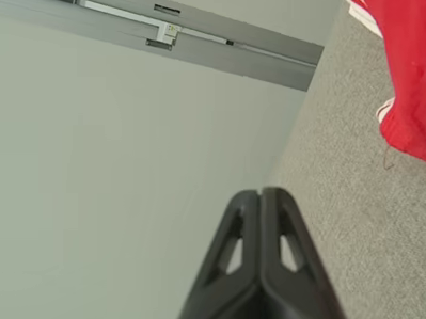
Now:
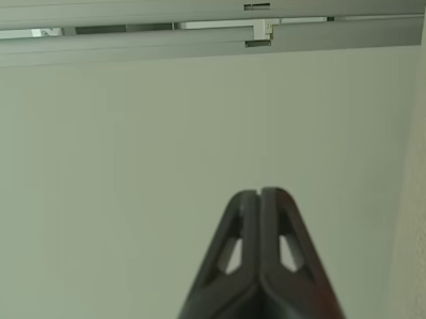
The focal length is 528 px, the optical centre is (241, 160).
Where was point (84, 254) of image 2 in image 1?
out of view
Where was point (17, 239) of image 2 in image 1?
out of view
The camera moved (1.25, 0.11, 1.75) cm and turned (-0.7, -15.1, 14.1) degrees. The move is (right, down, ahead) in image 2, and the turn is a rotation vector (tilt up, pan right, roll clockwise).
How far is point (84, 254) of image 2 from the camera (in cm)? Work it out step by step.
Same point in image 1: out of view, so can't triangulate
Estimated depth ~ 58.3 cm
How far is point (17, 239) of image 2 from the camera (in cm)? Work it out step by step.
Same point in image 1: out of view, so can't triangulate
Estimated depth ~ 57.0 cm
